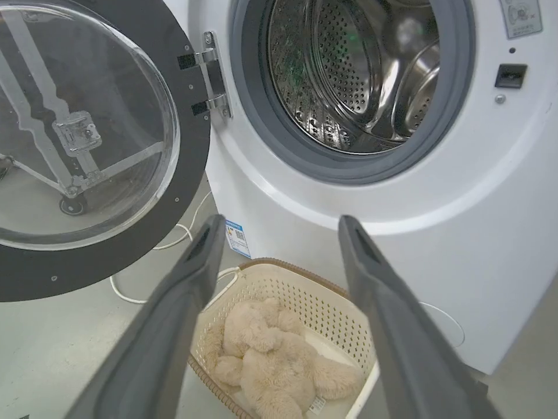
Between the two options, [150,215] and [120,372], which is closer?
[120,372]

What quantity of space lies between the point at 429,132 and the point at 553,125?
0.369ft

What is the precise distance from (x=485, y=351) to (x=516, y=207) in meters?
0.27

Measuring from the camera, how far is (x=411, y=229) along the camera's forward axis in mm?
402

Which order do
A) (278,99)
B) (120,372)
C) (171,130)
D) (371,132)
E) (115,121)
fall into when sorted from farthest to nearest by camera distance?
(371,132)
(278,99)
(171,130)
(115,121)
(120,372)

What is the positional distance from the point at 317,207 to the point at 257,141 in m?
0.16

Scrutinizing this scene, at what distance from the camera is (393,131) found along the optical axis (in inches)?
29.23

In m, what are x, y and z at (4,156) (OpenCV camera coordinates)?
(-0.336, -0.065, 0.331)

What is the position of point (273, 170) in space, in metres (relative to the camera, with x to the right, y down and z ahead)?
(-0.011, -0.075, 0.539)

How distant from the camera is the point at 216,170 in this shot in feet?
2.05

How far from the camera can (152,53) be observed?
16.18 inches

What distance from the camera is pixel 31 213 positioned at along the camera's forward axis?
1.207 feet

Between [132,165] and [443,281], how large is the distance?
0.50 metres

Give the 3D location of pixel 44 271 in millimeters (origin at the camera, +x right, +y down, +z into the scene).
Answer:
(-332, 88, 390)

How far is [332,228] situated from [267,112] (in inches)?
9.21

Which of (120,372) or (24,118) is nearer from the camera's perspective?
(120,372)

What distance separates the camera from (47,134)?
0.36 m

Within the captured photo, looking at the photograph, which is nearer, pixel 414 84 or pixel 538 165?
pixel 538 165

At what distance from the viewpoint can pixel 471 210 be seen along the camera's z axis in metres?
0.34

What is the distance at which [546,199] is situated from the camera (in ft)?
0.93

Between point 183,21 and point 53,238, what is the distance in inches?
15.35

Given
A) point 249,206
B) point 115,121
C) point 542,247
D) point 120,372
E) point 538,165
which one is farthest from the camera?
point 249,206

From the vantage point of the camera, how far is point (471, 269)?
14.91 inches
